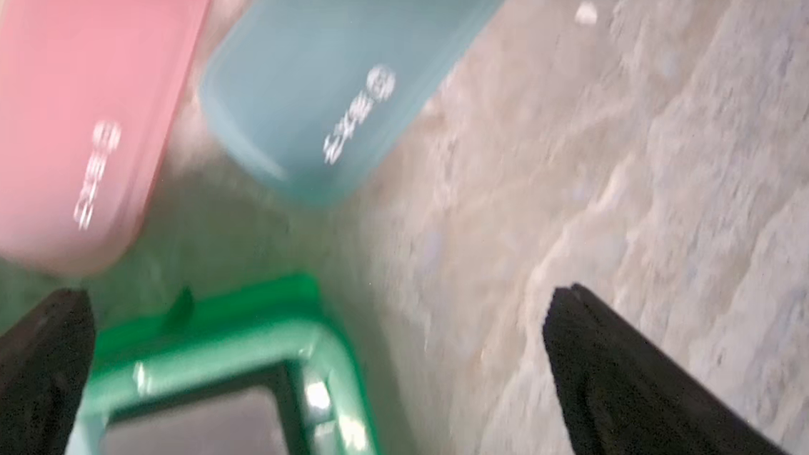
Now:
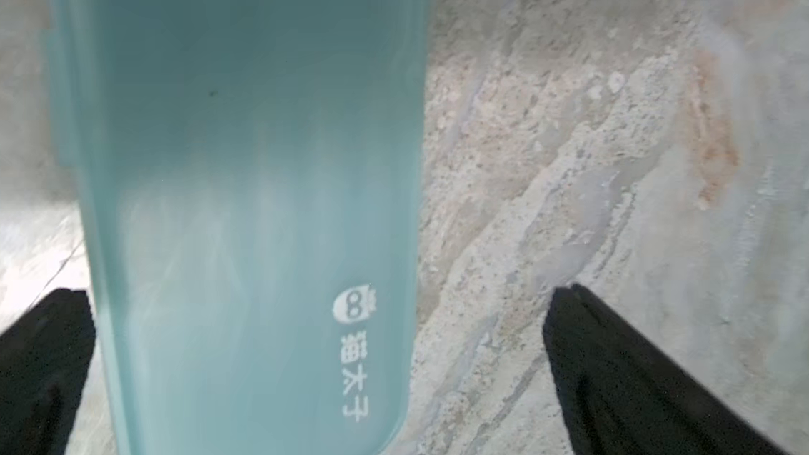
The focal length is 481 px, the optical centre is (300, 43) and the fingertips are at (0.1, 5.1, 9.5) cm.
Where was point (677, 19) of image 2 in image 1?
out of view
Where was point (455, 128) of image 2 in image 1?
[748, 124]
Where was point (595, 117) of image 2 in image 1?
out of view
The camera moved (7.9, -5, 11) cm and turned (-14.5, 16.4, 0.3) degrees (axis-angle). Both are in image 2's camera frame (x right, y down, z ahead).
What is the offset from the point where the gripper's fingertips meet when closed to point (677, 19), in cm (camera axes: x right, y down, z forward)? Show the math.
In image 1: out of view, so can't triangulate
Estimated depth ≈ 15.7 cm
Right of the camera = (x - centre x) × depth / focal length = (677 - 300) × 15.7 / 481 = 12.3 cm
Down from the camera = (y - centre y) × depth / focal length = (19 - 43) × 15.7 / 481 = -0.8 cm
From the fingertips = (right, down, depth) - fingertips = (12.3, -0.8, 15.7) - (0.1, 5.1, 9.5) = (12.2, -5.9, 6.2) cm
Between the fingers? no
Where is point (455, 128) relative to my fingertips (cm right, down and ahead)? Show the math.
In image 1: (748, 124)
Lens distortion: small
Corrected for the turn = (748, 124) rotated by (14.5, -16.4, -0.3) degrees = (538, -4)
Parallax in y = -4 - 128 = -132 px
Pixels from centre = -4 - 43 = -47 px
Depth = (focal length × move down - pixels from centre × move ahead) / parallax = (481 × (-5) - (-47) × 11) / (-132) = (-2405 - (-517)) / (-132) = -1888 / (-132) = 14.3 cm
Right of the camera ≈ 4.6 cm
Down from the camera ≈ 2.3 cm
From the fingertips = (right, down, depth) - fingertips = (4.6, 2.3, 14.3) - (0.1, 5.1, 9.5) = (4.5, -2.8, 4.8) cm
Between the fingers? no
